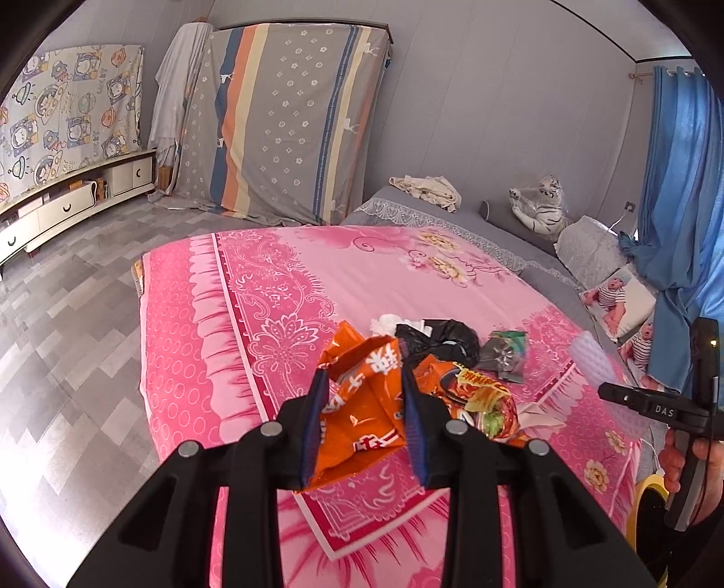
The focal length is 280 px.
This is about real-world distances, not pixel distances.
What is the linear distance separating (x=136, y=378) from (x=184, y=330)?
29.67 inches

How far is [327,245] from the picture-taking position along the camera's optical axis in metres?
0.489

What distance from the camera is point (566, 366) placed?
1.222 ft

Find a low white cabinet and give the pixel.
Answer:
(68, 199)

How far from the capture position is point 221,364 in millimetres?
231

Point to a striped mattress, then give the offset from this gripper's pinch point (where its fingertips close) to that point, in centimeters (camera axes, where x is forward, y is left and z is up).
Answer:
(290, 127), offset (148.8, 50.9, 130.8)

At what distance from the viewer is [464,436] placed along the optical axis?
0.069 m

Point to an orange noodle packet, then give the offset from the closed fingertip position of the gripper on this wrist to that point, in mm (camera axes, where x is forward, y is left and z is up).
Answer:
(475, 394), offset (6, -61, -12)

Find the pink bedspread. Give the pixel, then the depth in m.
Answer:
[281,294], 0.341 m

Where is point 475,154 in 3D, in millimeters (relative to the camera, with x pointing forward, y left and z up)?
(1923, -937, 1268)

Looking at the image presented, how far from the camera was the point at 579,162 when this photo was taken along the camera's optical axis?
1663 mm

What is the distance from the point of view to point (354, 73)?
4.426ft

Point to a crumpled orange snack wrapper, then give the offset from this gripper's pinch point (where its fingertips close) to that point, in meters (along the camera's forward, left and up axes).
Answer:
(358, 407), offset (-0.020, 0.002, -0.007)

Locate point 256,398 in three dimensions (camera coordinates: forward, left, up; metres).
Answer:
(0.214, 0.089, -0.076)

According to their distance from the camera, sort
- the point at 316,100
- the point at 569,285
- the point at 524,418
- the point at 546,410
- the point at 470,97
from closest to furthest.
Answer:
1. the point at 524,418
2. the point at 546,410
3. the point at 569,285
4. the point at 316,100
5. the point at 470,97

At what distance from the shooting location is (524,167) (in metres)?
1.857

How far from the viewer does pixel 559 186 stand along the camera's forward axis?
5.334 ft

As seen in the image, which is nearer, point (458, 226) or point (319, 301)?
point (319, 301)

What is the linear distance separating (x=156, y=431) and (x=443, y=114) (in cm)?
248.3

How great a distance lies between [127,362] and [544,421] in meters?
1.153

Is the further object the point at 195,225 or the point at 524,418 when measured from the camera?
the point at 195,225

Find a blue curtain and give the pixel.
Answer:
(679, 204)

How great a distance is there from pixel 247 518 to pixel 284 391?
7.63 inches
